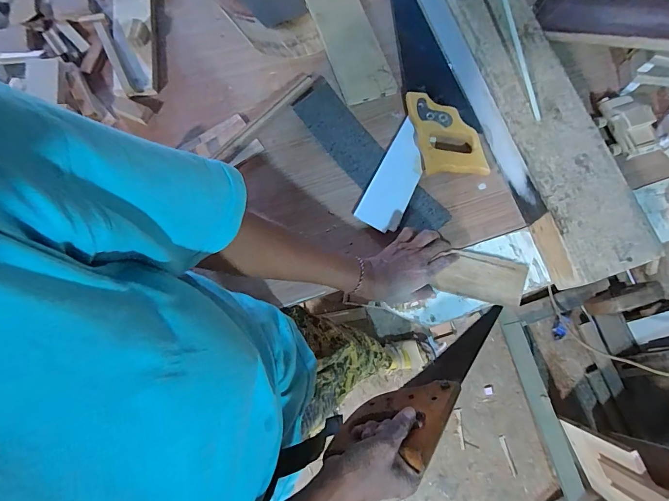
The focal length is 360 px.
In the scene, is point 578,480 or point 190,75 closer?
point 190,75

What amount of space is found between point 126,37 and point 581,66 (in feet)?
2.44

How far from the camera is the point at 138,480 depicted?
8.18 inches

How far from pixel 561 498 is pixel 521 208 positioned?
1.06 m

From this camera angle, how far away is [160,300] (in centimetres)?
23.6

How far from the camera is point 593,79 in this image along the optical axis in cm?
57.1

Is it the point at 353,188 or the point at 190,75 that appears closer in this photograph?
the point at 353,188

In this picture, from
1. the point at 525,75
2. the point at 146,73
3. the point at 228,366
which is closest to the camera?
the point at 228,366

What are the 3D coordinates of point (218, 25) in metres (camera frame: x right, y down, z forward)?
(-0.192, -0.378, 0.619)

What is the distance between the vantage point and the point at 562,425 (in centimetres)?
105.2

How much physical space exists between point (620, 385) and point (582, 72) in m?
1.03

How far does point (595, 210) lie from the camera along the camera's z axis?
45.2cm

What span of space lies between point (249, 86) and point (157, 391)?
20.63 inches

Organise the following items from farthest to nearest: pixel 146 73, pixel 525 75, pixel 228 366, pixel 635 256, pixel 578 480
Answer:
pixel 578 480
pixel 146 73
pixel 525 75
pixel 635 256
pixel 228 366

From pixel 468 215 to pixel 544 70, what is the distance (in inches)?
9.27

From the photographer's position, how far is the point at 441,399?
0.41 m

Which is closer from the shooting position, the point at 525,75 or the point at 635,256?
the point at 635,256

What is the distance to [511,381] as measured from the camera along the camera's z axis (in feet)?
3.87

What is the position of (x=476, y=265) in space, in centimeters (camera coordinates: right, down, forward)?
(20.4, 2.1, 50.6)

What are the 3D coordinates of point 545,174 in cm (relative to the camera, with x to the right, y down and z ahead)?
(28.6, -10.4, 46.7)

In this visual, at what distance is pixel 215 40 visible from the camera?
620 mm

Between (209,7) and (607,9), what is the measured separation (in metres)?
0.65

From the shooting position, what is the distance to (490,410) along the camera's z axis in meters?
1.17
